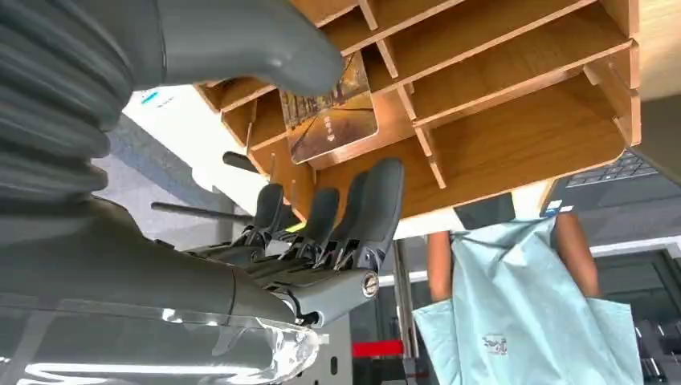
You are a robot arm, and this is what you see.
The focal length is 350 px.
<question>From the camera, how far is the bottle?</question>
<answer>no bottle in this image</answer>
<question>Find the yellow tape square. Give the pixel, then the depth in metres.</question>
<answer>no yellow tape square in view</answer>
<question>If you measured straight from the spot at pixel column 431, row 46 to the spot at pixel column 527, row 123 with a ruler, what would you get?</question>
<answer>0.09m</answer>
